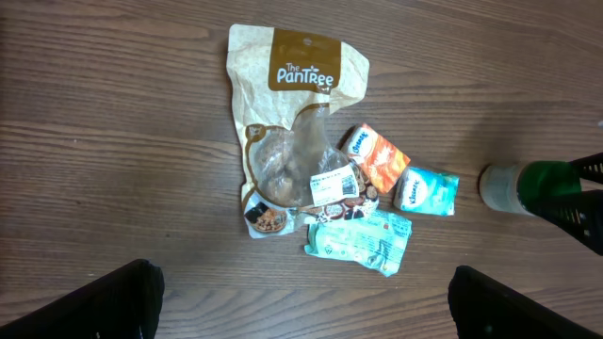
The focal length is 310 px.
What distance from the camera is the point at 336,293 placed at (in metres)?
0.367

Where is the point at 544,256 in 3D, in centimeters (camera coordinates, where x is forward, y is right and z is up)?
(44.5, 35.5, -12.7)

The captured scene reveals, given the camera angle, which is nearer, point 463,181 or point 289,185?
point 289,185

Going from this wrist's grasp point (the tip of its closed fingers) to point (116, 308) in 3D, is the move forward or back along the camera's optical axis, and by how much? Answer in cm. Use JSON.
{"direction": "back", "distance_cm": 1.8}

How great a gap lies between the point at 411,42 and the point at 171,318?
43.4 centimetres

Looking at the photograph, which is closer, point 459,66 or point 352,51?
point 352,51

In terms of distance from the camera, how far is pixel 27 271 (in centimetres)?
29.0

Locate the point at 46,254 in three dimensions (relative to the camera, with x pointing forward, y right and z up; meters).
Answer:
(0.294, -0.249, -0.082)

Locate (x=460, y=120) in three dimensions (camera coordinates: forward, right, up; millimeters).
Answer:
(413, 214, 68)

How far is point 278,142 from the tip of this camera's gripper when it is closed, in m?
0.233

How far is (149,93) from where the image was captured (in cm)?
31.7

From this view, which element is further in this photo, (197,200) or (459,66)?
(459,66)

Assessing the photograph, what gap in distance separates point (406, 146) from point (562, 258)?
0.310m

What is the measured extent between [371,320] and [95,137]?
37.3cm

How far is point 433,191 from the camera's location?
1.186 feet

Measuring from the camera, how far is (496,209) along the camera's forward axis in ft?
1.352

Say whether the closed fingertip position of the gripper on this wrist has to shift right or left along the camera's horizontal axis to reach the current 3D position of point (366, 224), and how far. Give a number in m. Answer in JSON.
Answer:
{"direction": "right", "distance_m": 0.072}

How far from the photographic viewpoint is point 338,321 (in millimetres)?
367

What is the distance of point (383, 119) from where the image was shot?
1.261ft

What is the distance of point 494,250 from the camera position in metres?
0.423

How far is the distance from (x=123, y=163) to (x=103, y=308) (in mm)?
277

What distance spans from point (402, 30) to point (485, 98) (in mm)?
153

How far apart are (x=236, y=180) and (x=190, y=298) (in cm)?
13.6

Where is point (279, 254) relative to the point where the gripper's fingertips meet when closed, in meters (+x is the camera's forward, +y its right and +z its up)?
(0.254, -0.026, -0.063)

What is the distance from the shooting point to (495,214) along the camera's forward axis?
42.5 centimetres
